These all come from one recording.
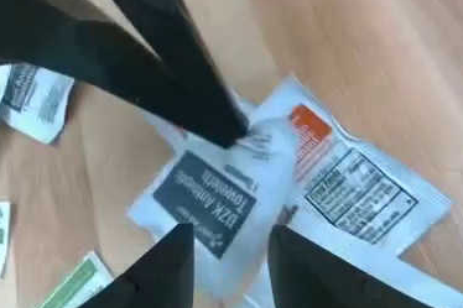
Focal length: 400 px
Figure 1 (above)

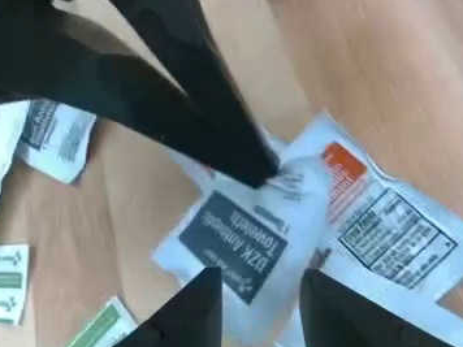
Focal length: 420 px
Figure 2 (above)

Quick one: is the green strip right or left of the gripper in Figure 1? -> left
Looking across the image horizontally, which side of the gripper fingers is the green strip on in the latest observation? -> left
